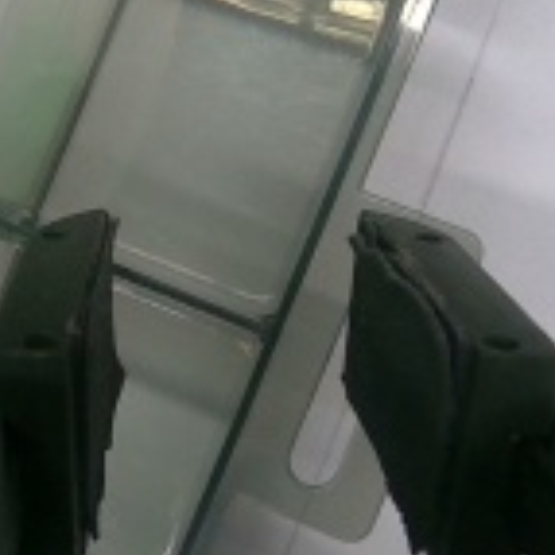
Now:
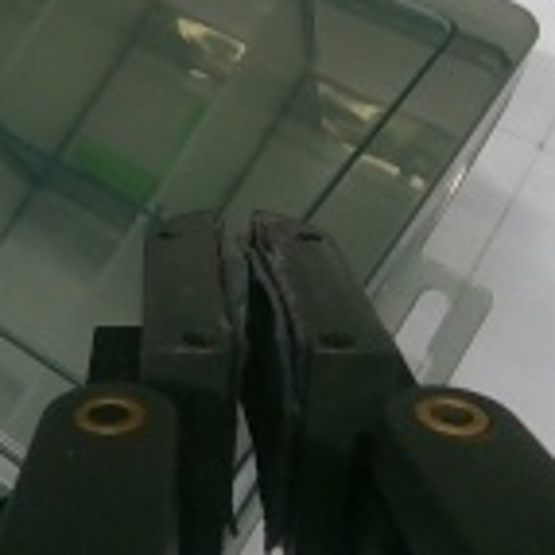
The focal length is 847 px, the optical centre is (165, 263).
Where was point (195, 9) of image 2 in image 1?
out of view
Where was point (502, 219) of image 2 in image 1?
[469, 94]
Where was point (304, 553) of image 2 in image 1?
on the gripper
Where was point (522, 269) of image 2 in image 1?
[504, 165]
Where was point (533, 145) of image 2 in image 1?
out of view
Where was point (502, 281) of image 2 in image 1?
[479, 186]
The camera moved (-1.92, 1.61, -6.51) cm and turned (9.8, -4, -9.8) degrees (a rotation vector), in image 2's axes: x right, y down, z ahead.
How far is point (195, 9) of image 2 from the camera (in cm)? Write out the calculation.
Match in image 1: out of view, so can't triangulate
Depth ≈ 22.4 cm
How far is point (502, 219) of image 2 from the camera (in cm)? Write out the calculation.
Match in image 1: (469, 94)
Lens distortion: small
Corrected for the turn = (469, 94) rotated by (-9.8, 4, 9.8) degrees = (545, 297)
Disparity in y = 297 - 219 = 78 px
Pixels from centre = 297 - 263 = 34 px
Depth = (focal length × move down - pixels from centre × move ahead) / disparity = (847 × 1.61 - 34 × (-6.51)) / 78 = (1363.67 - (-221.34)) / 78 = 1585.01 / 78 = 20.3 cm
